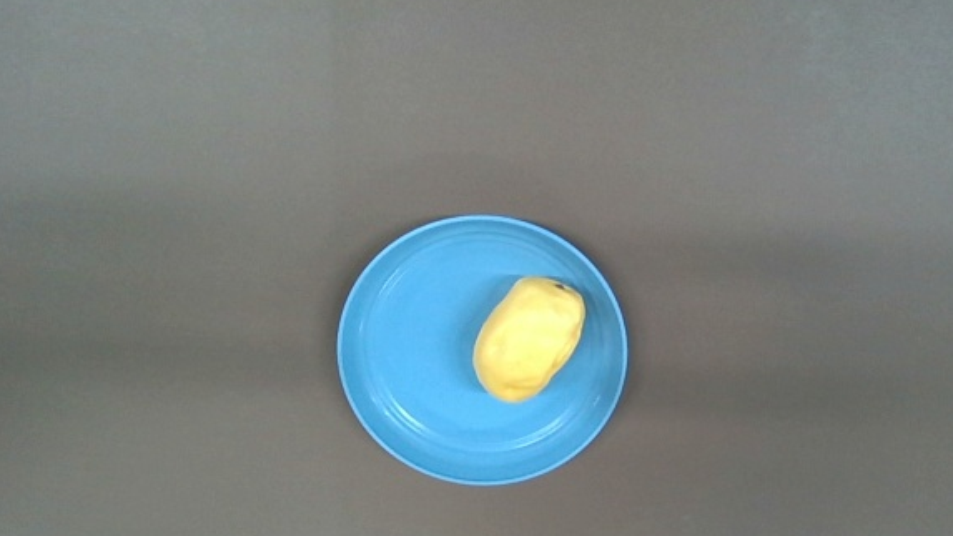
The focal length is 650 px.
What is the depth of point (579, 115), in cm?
41.0
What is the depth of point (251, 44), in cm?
39.2
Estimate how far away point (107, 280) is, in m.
0.442
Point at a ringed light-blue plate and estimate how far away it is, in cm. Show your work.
Location: (424, 297)
Endpoints: (338, 350), (626, 350)
Size in pixels = 626 - 338 = 288 px
True size: about 19.9 cm
Depth = focal length * true size / size in pixels = 650 * 19.9 / 288 = 44.9 cm
